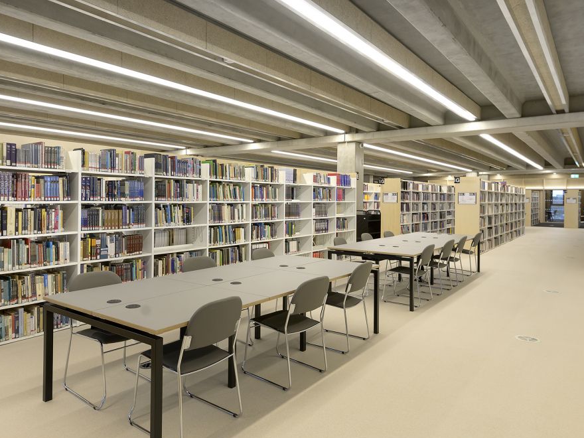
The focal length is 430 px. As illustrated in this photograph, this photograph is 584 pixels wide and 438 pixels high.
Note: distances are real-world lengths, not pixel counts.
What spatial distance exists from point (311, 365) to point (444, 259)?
13.2ft

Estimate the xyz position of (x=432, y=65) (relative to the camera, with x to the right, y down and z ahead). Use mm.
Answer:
(2118, -2337, 6831)

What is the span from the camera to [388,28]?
5.43 meters

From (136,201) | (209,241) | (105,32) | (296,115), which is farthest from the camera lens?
(296,115)

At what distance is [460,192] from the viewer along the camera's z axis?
510 inches

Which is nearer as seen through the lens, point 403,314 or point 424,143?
point 403,314

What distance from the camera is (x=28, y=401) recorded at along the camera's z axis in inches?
121

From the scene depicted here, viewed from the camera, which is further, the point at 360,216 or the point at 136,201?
the point at 360,216

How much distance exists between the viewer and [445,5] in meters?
4.67

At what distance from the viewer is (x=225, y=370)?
377 cm

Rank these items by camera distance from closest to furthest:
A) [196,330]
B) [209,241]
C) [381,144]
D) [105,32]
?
1. [196,330]
2. [105,32]
3. [209,241]
4. [381,144]

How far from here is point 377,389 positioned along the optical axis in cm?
347

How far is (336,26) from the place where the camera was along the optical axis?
14.3ft

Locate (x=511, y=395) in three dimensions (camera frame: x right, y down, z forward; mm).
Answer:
(1679, 1361, 3428)

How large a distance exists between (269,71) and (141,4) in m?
2.13

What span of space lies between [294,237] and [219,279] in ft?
15.1

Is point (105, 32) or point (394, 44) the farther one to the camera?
point (394, 44)

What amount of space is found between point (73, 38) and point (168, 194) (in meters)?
2.17

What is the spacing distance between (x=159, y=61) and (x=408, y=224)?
29.8ft

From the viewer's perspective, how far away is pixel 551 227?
2546 cm

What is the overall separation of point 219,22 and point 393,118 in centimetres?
550

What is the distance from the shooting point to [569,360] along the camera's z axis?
423 centimetres

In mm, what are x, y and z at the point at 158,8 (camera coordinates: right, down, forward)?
(-1306, -2048, 4196)
